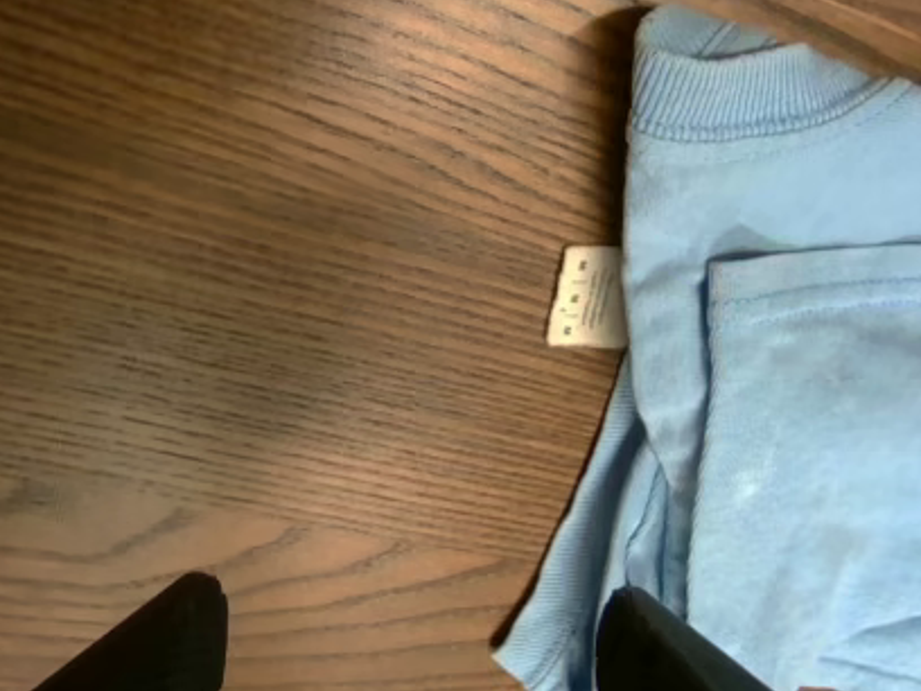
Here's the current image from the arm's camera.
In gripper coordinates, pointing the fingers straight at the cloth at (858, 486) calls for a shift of 12.0 cm right and 4.6 cm down.
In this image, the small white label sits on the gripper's right.
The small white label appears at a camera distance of 18.6 cm.
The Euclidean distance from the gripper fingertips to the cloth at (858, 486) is 15.7 cm.
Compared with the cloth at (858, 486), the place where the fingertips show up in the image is lower.
